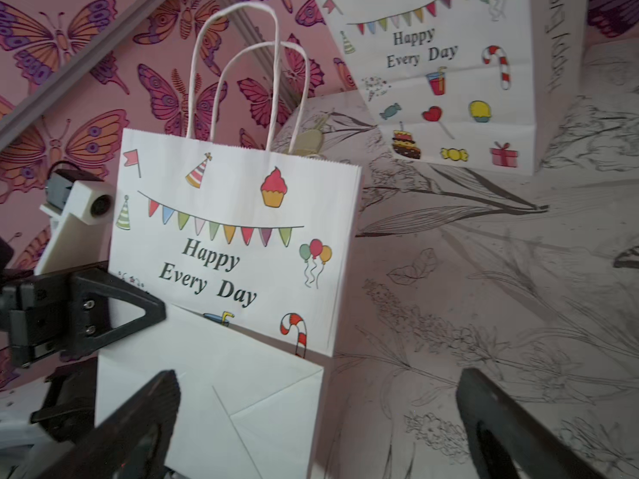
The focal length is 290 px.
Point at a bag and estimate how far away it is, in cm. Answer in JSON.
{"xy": [465, 67], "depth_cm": 30.9}
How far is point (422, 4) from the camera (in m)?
0.284
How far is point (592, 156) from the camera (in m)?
0.332
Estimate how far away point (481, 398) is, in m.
0.083
